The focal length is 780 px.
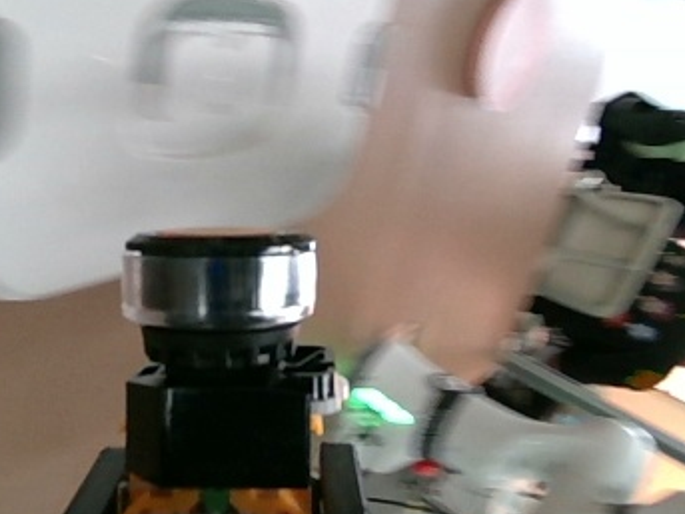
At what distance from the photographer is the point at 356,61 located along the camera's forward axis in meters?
0.544

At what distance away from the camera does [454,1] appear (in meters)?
0.958

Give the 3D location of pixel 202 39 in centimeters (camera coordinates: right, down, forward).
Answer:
(-7.6, -11.9, 40.9)

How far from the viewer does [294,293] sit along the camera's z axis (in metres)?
0.143

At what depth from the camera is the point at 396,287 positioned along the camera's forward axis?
1173 mm

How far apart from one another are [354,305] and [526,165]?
1.763 feet

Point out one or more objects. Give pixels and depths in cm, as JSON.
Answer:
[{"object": "switch", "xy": [220, 427], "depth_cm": 13.8}, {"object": "white box", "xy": [90, 7], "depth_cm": 34.0}]

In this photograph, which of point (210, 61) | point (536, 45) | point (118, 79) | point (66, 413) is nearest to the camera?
point (118, 79)

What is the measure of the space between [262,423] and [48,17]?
0.257 metres

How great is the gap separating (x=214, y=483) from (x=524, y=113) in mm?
1269

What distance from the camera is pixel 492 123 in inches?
48.45

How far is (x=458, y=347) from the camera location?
5.054 ft

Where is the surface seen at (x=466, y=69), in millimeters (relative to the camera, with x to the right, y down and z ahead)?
(170, -261, 1071)

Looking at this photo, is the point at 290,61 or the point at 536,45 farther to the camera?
the point at 536,45

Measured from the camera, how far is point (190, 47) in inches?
15.90

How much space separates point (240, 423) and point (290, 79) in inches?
14.99

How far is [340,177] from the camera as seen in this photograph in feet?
1.933

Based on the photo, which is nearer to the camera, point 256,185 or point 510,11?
point 256,185
